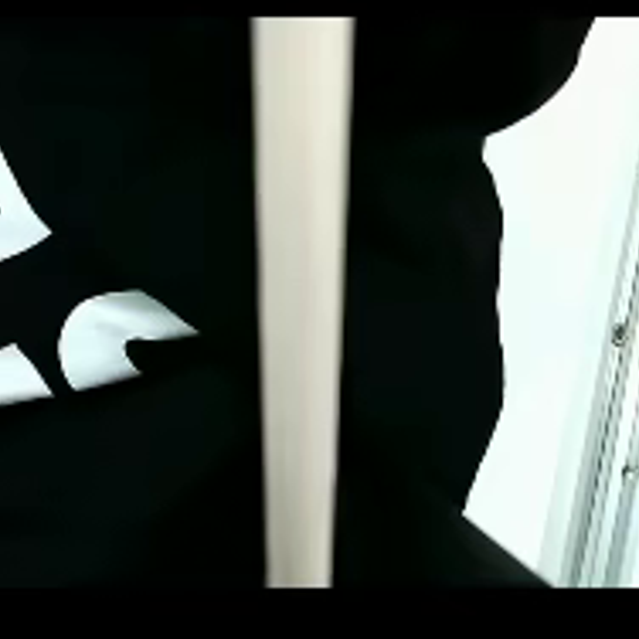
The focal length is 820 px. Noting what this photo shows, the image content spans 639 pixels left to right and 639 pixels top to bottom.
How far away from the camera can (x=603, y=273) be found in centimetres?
34.7

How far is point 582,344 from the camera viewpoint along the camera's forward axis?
1.133 feet

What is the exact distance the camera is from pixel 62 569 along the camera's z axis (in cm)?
21.9

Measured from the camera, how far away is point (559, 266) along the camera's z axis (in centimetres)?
34.2

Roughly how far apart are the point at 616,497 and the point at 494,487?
54 mm

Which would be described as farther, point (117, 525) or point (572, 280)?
point (572, 280)

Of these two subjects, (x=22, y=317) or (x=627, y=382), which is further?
(x=627, y=382)

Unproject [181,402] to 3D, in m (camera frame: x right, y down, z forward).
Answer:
(-0.038, 0.023, 0.222)

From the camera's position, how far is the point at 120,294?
21.7 cm

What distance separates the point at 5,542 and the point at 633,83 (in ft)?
0.990

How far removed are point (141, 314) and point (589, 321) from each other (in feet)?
0.675

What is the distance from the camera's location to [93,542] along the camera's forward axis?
0.721 feet

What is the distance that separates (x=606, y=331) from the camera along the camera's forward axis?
1.141ft

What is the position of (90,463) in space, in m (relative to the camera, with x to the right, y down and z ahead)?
(-0.061, 0.039, 0.216)

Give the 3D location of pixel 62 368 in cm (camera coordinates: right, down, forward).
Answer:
(-7.0, 1.3, 22.0)

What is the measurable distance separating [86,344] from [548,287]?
0.200 metres

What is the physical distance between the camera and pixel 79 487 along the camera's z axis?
0.707 ft

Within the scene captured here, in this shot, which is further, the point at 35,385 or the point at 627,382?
the point at 627,382

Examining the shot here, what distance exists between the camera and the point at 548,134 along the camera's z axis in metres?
0.340

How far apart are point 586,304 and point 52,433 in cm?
22.7

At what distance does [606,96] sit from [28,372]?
0.261 m
